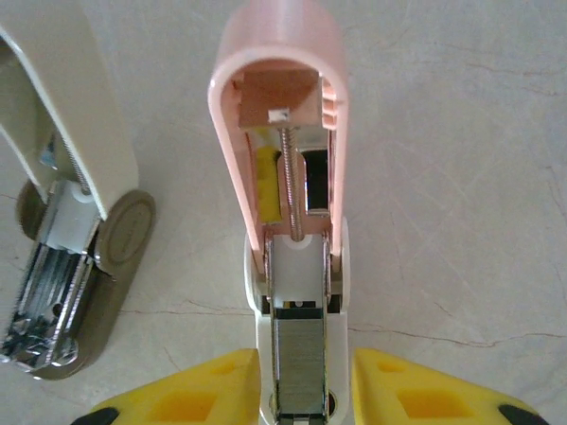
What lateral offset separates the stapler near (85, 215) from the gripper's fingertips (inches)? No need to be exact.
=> For the stapler near (85, 215): 2 in left.
